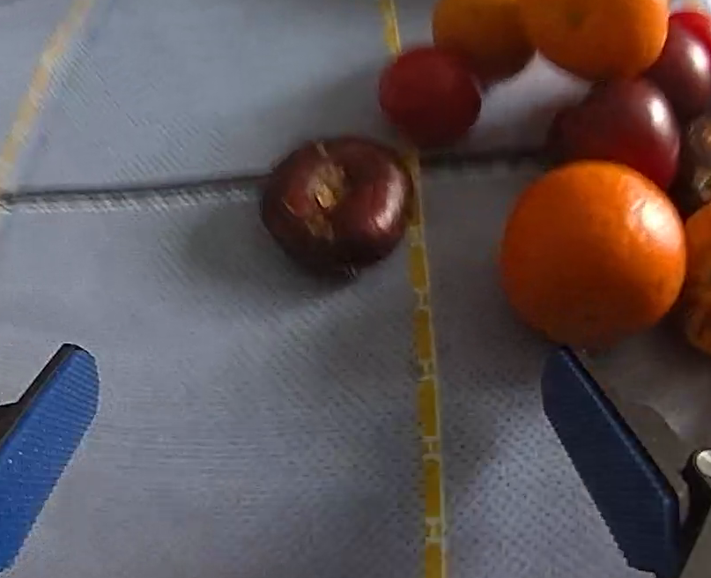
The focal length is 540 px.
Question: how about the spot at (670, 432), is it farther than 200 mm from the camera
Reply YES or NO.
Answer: NO

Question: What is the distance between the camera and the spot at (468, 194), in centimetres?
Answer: Somewhere near 15.9 cm.

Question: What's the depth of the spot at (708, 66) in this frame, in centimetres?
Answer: 14.4 cm or so.

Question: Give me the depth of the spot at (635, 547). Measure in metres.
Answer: I'd say 0.071 m.

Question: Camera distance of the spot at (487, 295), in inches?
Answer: Roughly 5.7 in from the viewpoint.

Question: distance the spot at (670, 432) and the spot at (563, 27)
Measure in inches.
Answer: Around 4.2 in.

